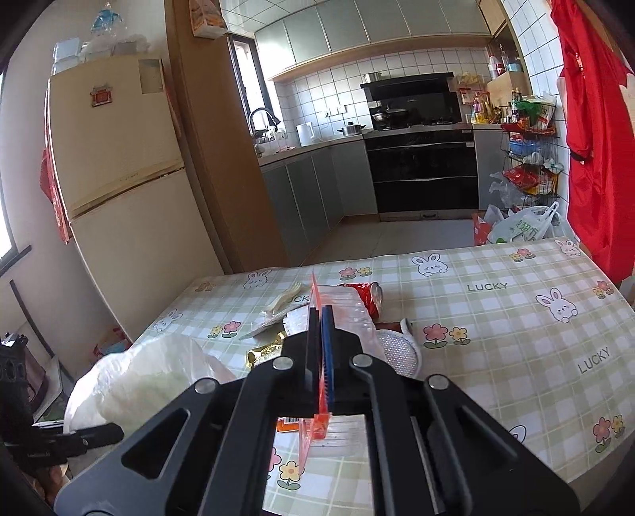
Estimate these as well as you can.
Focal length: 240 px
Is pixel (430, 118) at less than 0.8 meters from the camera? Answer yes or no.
No
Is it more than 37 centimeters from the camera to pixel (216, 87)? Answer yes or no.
Yes
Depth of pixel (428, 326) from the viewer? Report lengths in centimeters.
Pixel (428, 326) sits 37.6 centimeters from the camera.
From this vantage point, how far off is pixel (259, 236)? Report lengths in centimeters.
The camera is separated from pixel (259, 236) by 107.9 centimeters.
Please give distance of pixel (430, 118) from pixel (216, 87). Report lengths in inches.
The distance of pixel (430, 118) from pixel (216, 87) is about 76.1 inches.
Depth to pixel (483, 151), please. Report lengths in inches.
Pixel (483, 151) sits 57.0 inches from the camera.
